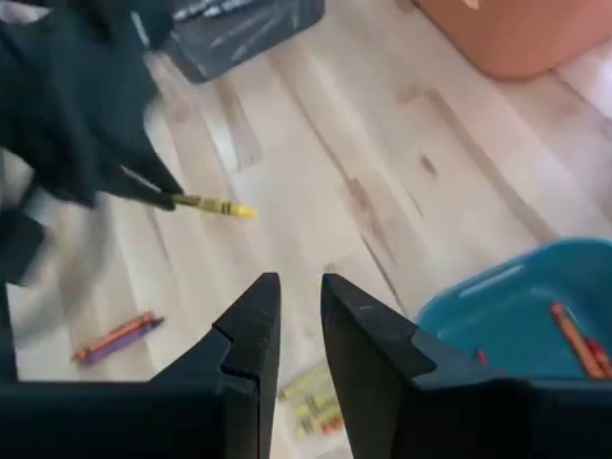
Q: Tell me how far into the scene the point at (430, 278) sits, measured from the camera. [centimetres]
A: roughly 35.4 centimetres
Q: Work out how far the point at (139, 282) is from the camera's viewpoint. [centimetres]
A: roughly 39.8 centimetres
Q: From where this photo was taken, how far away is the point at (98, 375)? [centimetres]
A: roughly 37.3 centimetres
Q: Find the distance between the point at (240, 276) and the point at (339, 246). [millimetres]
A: roughly 95 millimetres
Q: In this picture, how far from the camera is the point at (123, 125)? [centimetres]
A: roughly 17.7 centimetres
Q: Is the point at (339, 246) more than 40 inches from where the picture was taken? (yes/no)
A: no
